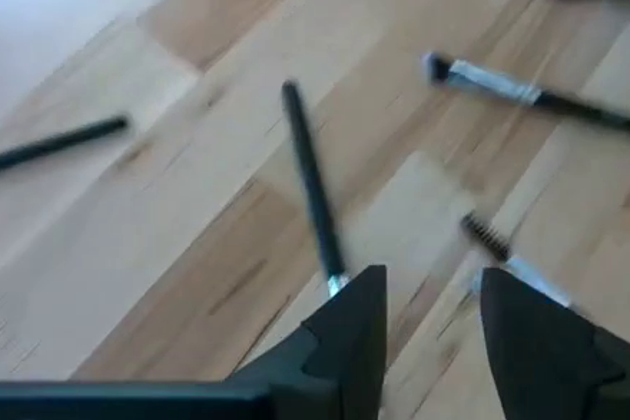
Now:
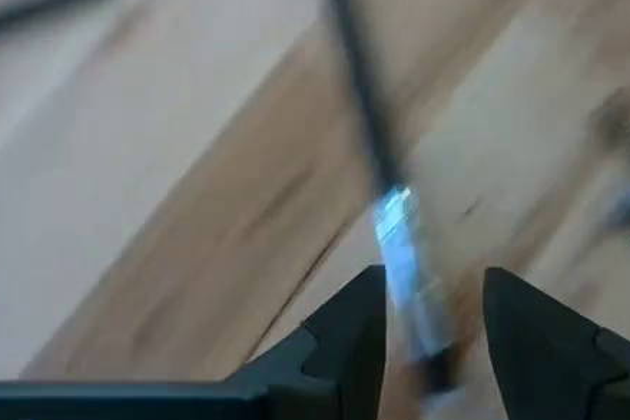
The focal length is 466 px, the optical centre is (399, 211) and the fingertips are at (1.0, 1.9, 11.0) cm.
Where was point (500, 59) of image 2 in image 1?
[400, 183]
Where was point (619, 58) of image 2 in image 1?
[476, 186]
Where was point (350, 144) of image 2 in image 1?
[295, 240]
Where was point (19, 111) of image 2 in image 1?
[50, 214]
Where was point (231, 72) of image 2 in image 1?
[211, 189]
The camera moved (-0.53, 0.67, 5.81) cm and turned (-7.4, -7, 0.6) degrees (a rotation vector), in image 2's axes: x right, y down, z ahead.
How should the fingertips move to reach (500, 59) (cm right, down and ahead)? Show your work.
Match in image 1: (400, 183)
Lens distortion: small
Without the rotation = (400, 183) rotated by (7.4, 7, -0.6) degrees = (457, 121)
Shift in y = 121 − 59 = 62 px
Pixels from centre = 121 − 211 = -90 px
Depth = (focal length × move down − pixels from centre × move ahead) ÷ shift = (466 × 0.67 − (-90) × 5.81) ÷ 62 = (312.22 − (-522.9)) ÷ 62 = 835.12 ÷ 62 = 13.5 cm
Right of the camera = (x − centre x) × depth ÷ focal length = (500 − 399) × 13.5 ÷ 466 = 2.9 cm
Down from the camera = (y − centre y) × depth ÷ focal length = (59 − 211) × 13.5 ÷ 466 = -4.4 cm
Offset = (right, down, depth) − fingertips = (2.9, -4.4, 13.5) − (1.0, 1.9, 11.0) = (1.9, -6.3, 2.5) cm
If I closed now, would that point be between the fingertips? no
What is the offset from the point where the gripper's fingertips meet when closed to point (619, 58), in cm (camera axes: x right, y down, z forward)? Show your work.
Match in image 1: (476, 186)
Lens distortion: small
Without the rotation = (476, 186) rotated by (7.4, 7, -0.6) degrees = (537, 122)
Shift in x = 537 − 619 = -82 px
Pixels from centre = 537 − 399 = 138 px
Depth = (focal length × move right − pixels from centre × move ahead) ÷ shift = (466 × (-0.53) − 138 × 5.81) ÷ (-82) = (-246.98 − 801.78) ÷ (-82) = -1048.76 ÷ (-82) = 12.8 cm
Right of the camera = (x − centre x) × depth ÷ focal length = (619 − 399) × 12.8 ÷ 466 = 6.0 cm
Down from the camera = (y − centre y) × depth ÷ focal length = (58 − 211) × 12.8 ÷ 466 = -4.2 cm
Offset = (right, down, depth) − fingertips = (6.0, -4.2, 12.8) − (1.0, 1.9, 11.0) = (5.0, -6.1, 1.8) cm
If I closed now, would that point be between the fingertips? no
